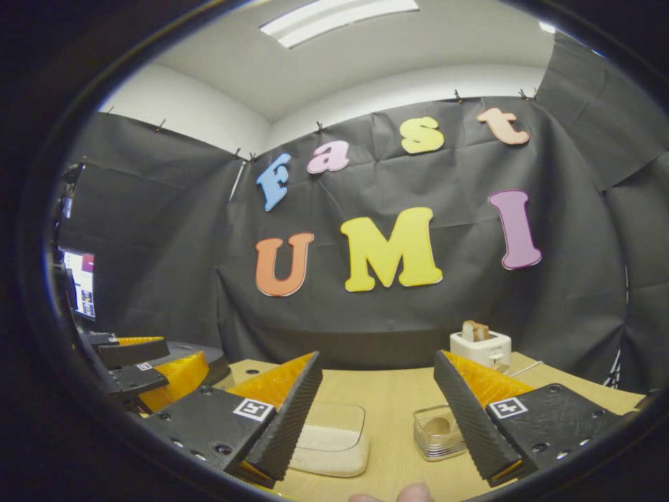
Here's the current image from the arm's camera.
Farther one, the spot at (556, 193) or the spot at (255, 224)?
The spot at (255, 224).
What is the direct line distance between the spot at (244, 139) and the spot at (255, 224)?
148.1 cm.
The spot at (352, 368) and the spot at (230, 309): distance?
73.9 cm.
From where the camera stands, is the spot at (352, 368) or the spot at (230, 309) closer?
The spot at (352, 368).
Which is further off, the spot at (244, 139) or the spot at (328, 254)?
The spot at (244, 139).
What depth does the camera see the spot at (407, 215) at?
79.6 cm.
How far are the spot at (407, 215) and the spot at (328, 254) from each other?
35.4 cm.
